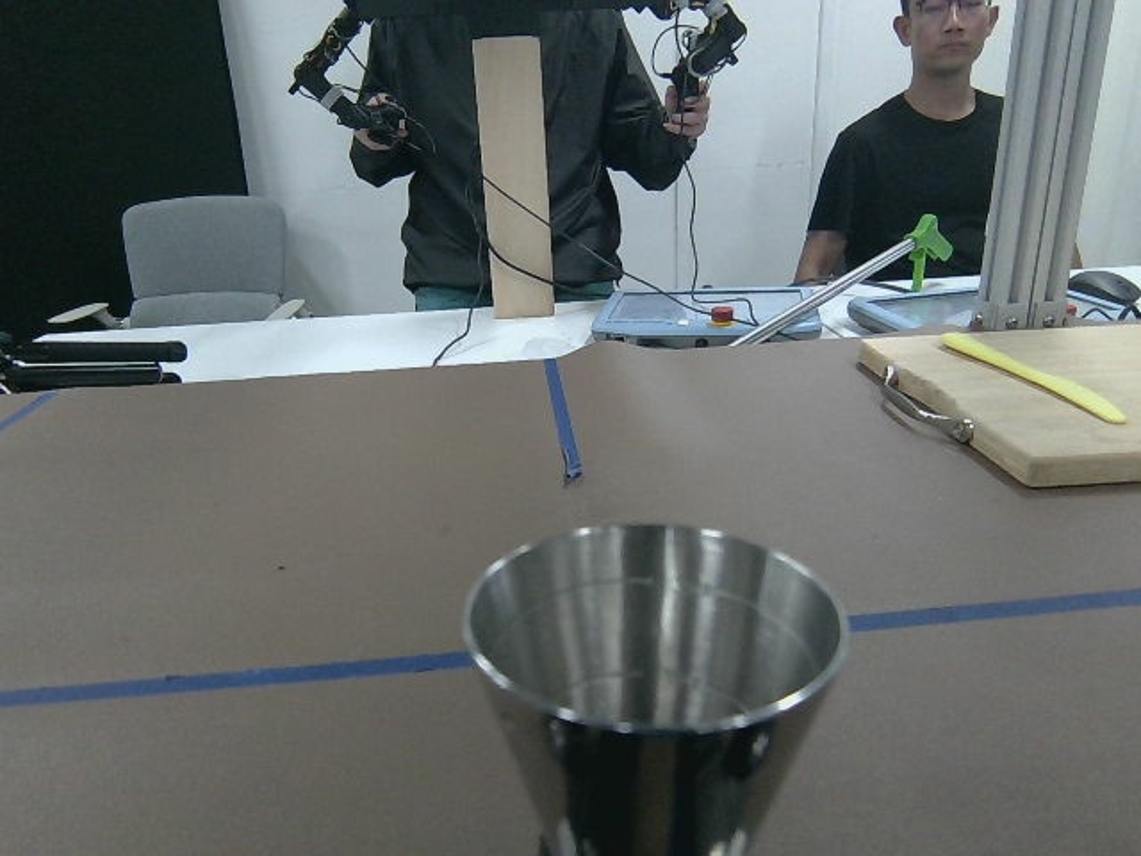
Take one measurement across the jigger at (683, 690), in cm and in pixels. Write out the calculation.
Actual size ≈ 5.9 cm
Opposite edges: (487, 690), (824, 690)
Size in the image = 824 - 487 = 337 px
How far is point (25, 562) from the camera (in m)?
0.409
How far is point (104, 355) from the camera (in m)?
0.919
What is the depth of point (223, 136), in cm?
218.9
